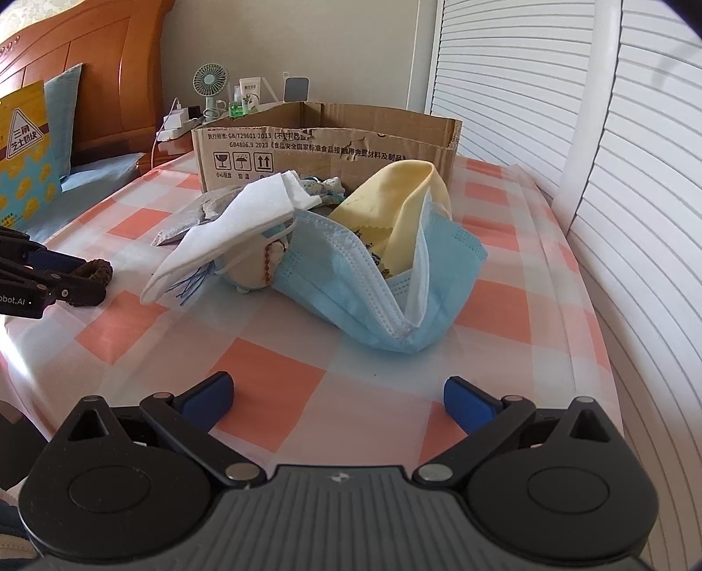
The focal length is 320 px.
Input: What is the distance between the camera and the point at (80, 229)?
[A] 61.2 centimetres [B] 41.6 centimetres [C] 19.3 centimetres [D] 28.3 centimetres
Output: D
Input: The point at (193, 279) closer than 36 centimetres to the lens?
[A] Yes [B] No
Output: A
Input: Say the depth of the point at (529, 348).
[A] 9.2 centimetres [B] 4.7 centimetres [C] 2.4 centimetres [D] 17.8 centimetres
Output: D
